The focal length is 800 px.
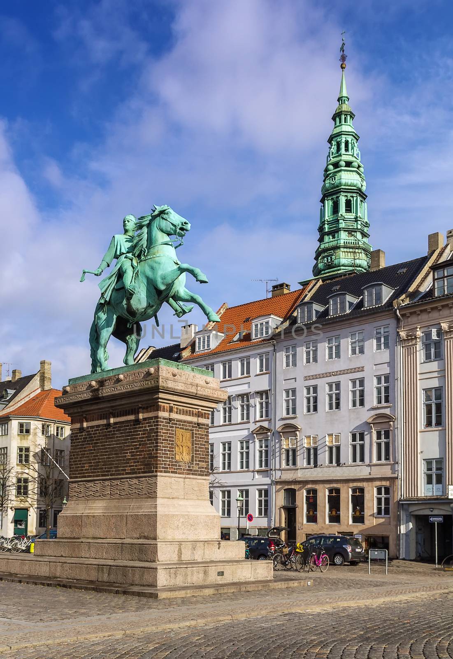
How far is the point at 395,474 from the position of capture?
47.3m

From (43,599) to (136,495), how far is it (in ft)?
13.3

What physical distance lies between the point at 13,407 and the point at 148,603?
6637 cm

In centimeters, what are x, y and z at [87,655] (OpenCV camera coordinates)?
(-178, 417, 1020)

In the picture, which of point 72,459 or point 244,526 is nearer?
point 72,459

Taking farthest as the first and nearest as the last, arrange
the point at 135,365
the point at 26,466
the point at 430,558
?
the point at 26,466
the point at 430,558
the point at 135,365

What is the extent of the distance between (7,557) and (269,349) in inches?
1424

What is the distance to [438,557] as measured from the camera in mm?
45344

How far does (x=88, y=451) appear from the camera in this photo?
21.7 meters

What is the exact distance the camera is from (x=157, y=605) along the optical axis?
49.0 feet

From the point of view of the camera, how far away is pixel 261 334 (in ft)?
191

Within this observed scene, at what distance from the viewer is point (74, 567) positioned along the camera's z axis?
765 inches

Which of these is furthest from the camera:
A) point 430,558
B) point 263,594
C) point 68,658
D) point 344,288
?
point 344,288

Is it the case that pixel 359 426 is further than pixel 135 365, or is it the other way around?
pixel 359 426

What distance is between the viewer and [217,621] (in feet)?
43.8

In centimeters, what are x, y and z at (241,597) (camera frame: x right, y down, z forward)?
(32, 565, 1681)

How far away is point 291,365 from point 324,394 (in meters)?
3.88

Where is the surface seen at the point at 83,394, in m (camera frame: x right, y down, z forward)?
(-3.95, 1.79, 21.97)

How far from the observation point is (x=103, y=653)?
33.9 feet

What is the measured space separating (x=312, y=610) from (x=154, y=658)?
583 cm

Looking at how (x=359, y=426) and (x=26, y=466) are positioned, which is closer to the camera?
(x=359, y=426)

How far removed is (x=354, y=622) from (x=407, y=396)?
35.2 meters

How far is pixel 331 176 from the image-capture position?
79.7m
